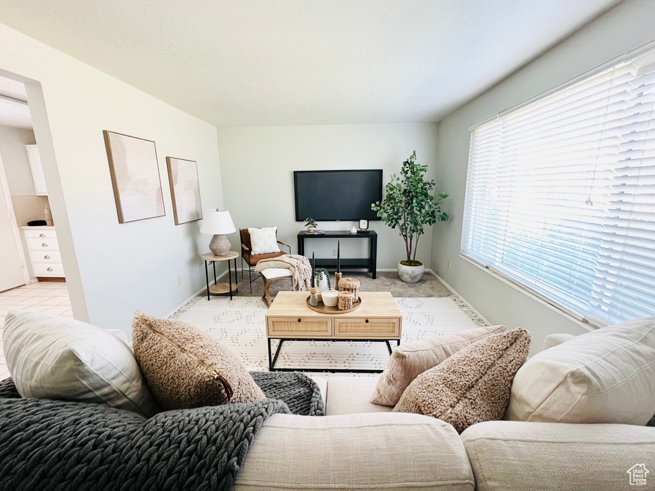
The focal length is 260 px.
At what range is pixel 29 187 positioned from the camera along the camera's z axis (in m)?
3.83

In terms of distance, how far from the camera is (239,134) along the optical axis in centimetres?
409

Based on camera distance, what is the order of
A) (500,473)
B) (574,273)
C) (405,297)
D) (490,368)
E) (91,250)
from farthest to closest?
(405,297)
(91,250)
(574,273)
(490,368)
(500,473)

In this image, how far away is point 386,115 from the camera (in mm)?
3506

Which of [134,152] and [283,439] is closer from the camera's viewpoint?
[283,439]

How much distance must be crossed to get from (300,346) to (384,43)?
2.43m

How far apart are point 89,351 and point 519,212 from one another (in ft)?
9.05

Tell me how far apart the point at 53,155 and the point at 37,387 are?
1888 millimetres

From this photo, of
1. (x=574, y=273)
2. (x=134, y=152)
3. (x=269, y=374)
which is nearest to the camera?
(x=269, y=374)

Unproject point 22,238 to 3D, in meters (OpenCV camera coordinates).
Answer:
(-4.52, -0.10, 3.84)

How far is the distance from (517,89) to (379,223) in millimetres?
2448

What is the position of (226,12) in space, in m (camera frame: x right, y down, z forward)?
(-0.55, -1.26, 1.40)

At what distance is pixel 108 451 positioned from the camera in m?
0.49

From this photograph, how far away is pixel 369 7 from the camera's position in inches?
54.7

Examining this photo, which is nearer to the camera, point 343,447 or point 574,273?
point 343,447

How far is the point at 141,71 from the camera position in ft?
6.85

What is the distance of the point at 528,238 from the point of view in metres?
2.09

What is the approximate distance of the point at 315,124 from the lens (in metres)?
3.96

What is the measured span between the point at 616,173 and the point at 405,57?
150 cm

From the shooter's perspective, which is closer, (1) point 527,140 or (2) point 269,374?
(2) point 269,374

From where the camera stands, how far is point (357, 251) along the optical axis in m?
4.39

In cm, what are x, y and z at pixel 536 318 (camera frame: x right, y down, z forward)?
(160, 56, 198)

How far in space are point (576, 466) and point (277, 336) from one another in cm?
173
